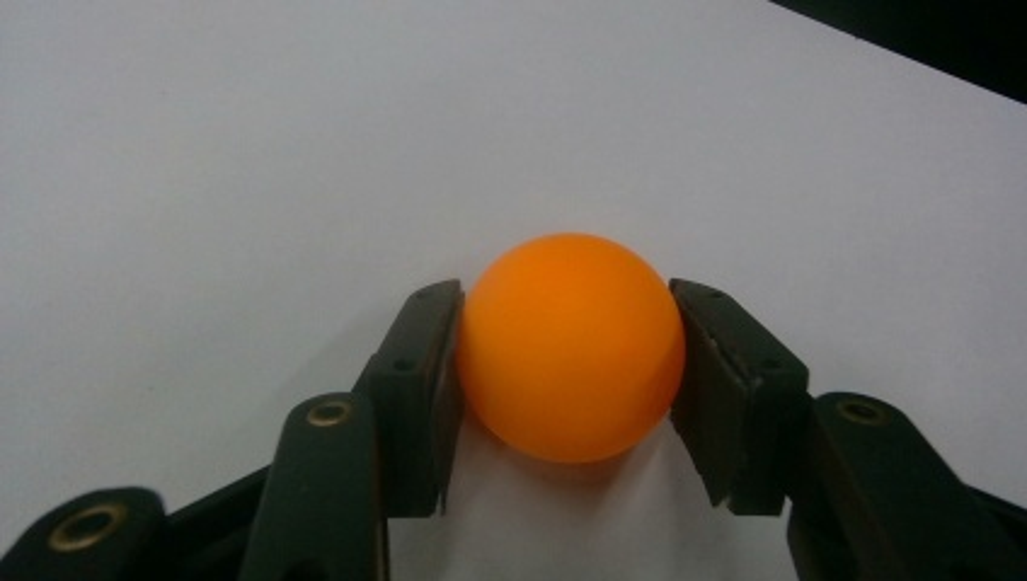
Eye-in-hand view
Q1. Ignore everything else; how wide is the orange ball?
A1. 3.6 centimetres

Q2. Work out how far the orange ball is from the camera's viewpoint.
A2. 7.3 centimetres

